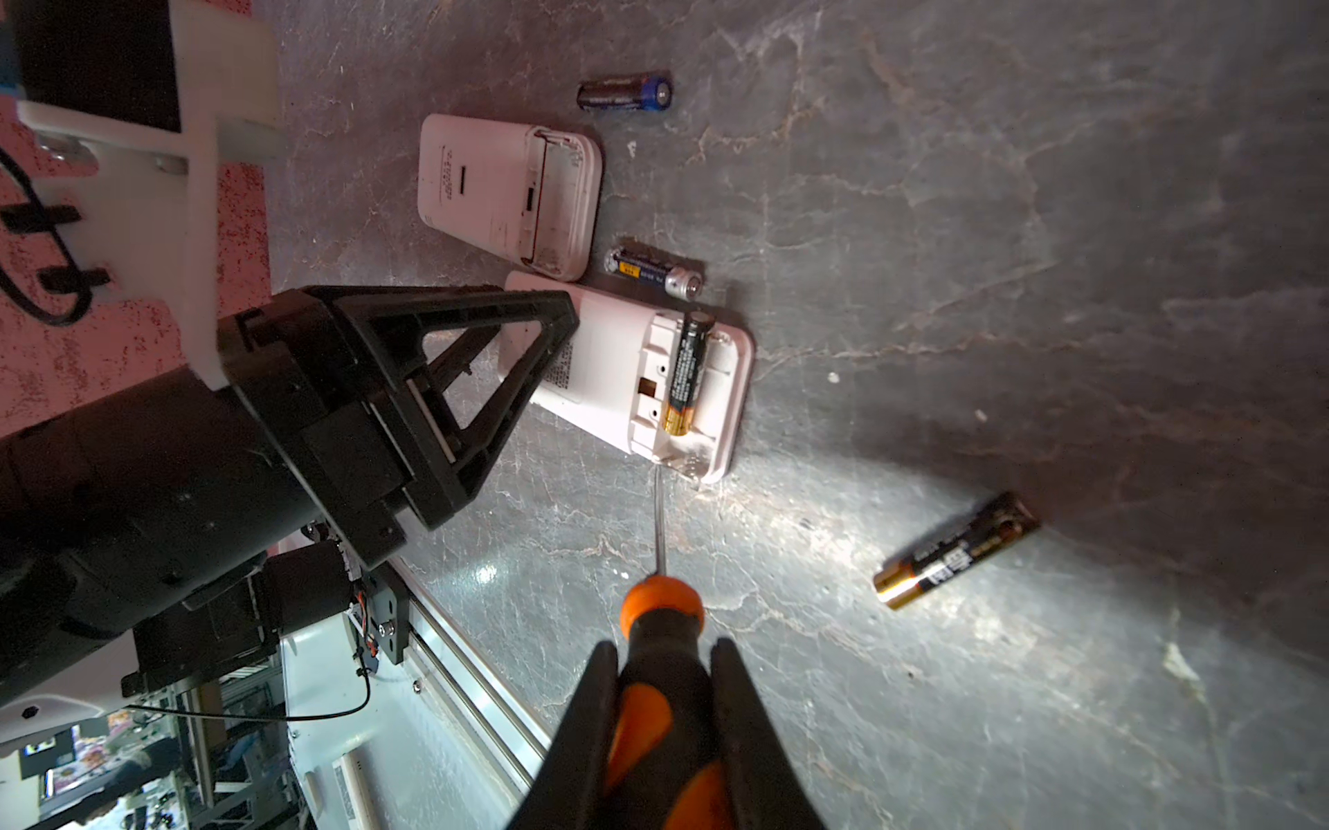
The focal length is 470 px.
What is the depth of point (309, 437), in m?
0.12
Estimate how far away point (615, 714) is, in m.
0.07
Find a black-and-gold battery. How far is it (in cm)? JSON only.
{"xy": [956, 550], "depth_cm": 11.8}
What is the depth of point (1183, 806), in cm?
10.4
